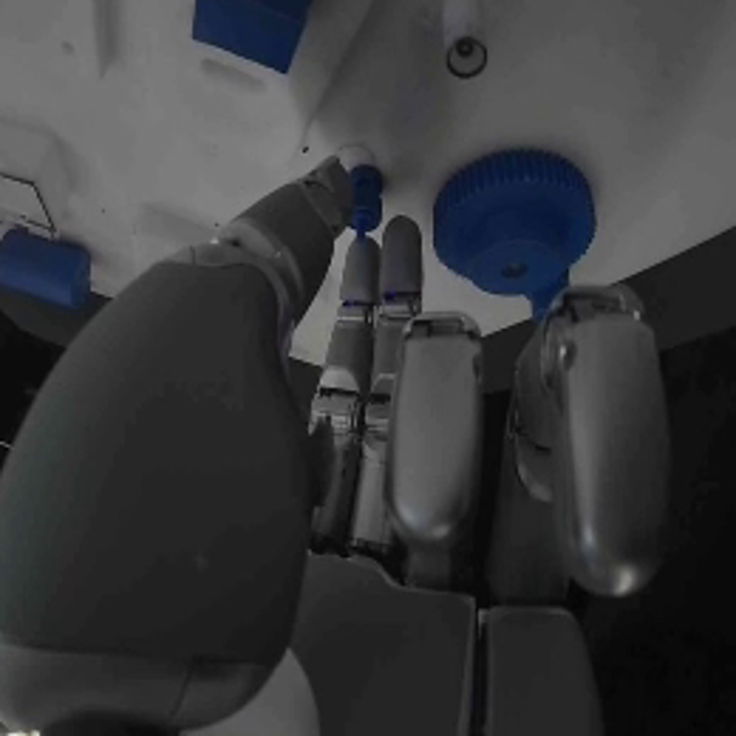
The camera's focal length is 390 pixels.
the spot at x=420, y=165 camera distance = 128 mm.
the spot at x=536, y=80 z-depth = 93 mm.
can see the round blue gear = Yes.
